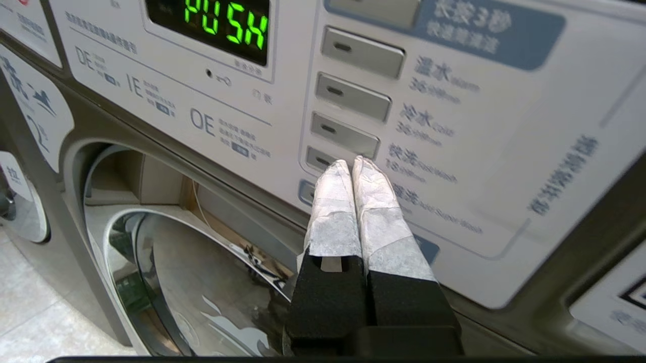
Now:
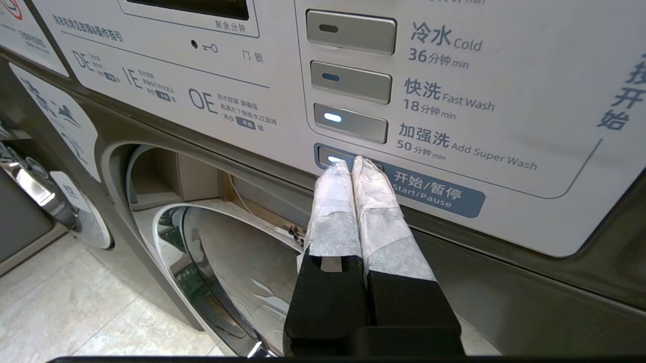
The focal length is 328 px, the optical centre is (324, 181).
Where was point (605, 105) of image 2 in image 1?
[533, 194]
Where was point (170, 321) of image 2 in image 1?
[93, 332]
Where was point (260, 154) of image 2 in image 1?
[246, 178]
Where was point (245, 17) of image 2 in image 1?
[263, 64]
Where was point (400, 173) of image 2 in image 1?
hidden
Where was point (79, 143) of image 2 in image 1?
[46, 130]
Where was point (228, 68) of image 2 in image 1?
[236, 100]
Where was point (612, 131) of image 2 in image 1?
[536, 214]
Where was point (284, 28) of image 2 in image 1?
[297, 82]
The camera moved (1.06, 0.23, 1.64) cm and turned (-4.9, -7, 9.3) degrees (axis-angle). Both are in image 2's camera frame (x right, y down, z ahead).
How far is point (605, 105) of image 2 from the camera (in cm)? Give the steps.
In image 1: (533, 194)
Lens distortion: small
Corrected for the turn = (533, 194) rotated by (4.9, 7, -9.3) degrees = (592, 125)
Parallax in y = 125 - 105 = 20 px
Pixels from centre = 125 - 181 = -56 px
Depth = (focal length · move down - pixels from centre · move ahead) / parallax = (328 · 0.23 - (-56) · 1.64) / 20 = (75.44 - (-91.84)) / 20 = 167.28 / 20 = 8.4 cm
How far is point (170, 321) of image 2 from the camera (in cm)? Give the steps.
In image 1: (93, 332)
Lens distortion: small
Corrected for the turn = (93, 332) rotated by (4.9, 7, -9.3) degrees = (177, 319)
Parallax in x = 177 - 170 = 7 px, too small to triangulate
Depth by eye ≈ 103.4 cm
